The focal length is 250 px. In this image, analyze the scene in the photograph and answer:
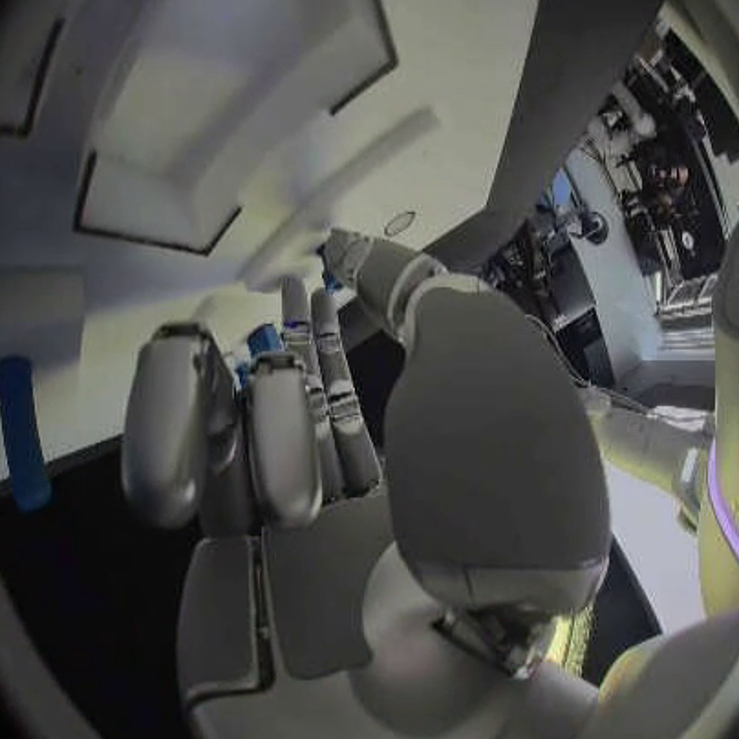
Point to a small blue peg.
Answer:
(21, 434)

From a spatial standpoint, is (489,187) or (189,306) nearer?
(189,306)

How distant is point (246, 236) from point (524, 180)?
0.826 feet

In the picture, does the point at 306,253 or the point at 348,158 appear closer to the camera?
the point at 348,158

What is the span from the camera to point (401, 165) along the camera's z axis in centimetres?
9.4

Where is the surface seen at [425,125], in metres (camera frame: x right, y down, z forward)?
(0.022, -0.081, 0.079)

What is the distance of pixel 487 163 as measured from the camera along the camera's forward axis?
0.421 feet

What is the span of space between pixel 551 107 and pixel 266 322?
9.06 inches

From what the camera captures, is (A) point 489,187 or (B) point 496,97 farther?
(A) point 489,187

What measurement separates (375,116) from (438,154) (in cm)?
4.9

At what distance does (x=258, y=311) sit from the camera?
0.153 meters

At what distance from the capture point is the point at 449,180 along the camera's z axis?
0.423 feet

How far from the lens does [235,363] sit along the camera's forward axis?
0.214m

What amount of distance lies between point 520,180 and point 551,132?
0.216ft

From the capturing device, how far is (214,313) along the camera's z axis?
0.408 ft

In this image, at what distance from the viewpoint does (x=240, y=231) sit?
0.086 m

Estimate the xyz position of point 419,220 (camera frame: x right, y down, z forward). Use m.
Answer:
(0.036, -0.087, 0.162)

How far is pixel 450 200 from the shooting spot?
6.18 inches
